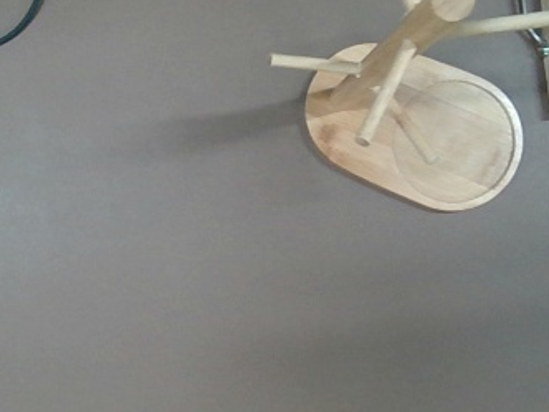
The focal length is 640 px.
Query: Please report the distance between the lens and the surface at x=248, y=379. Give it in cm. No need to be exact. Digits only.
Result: 64
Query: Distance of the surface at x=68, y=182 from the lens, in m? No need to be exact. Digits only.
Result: 0.63
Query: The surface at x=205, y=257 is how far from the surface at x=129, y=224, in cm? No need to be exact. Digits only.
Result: 8
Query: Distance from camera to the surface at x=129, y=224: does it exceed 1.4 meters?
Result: no
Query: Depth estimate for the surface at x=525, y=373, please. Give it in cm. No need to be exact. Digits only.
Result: 68
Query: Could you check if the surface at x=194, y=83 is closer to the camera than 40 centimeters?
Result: no
